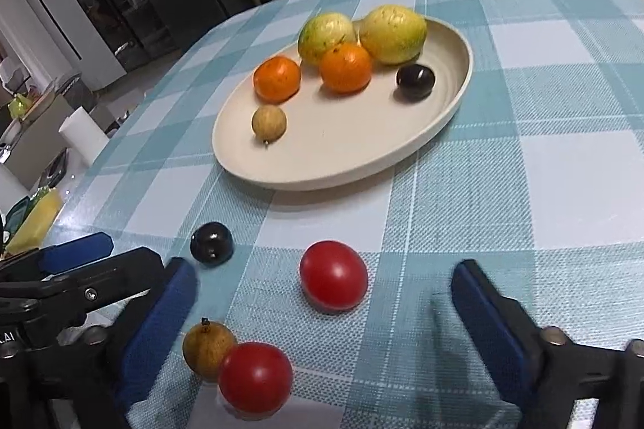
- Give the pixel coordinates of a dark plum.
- (210, 243)
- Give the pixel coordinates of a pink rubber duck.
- I can't tell, because I don't see any pink rubber duck.
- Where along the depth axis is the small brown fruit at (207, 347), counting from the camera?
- 13.9 cm
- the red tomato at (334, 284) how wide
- 3.0 cm
